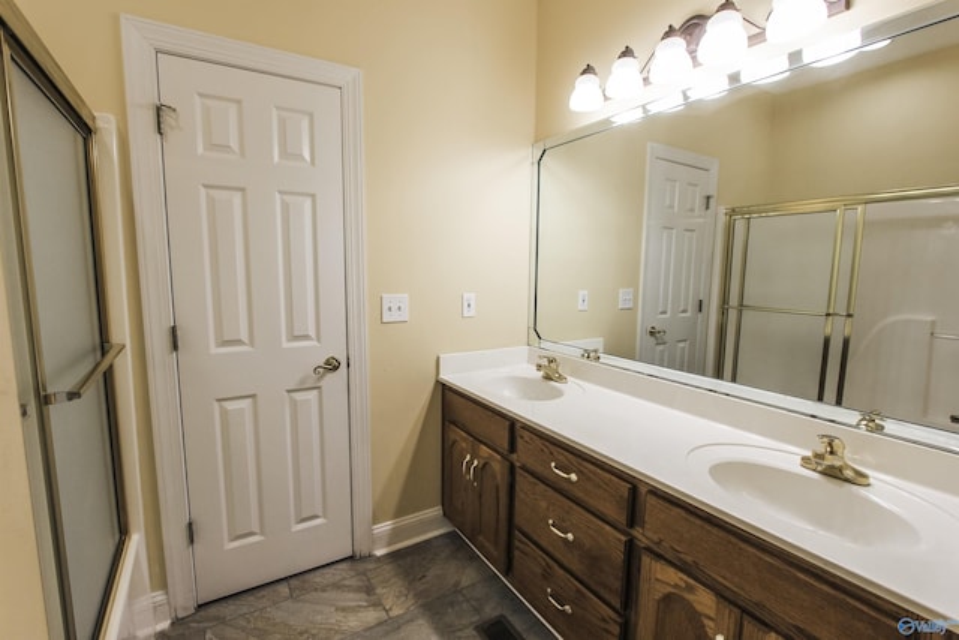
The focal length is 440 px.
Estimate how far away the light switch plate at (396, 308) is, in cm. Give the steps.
Edges: (394, 293), (394, 323)
True size ≈ 12.8 cm
Apparent size = 323 − 293 = 30 px
Distance = focal length × true size ÷ apparent size = 440 × 12.8 ÷ 30 = 187.7 cm
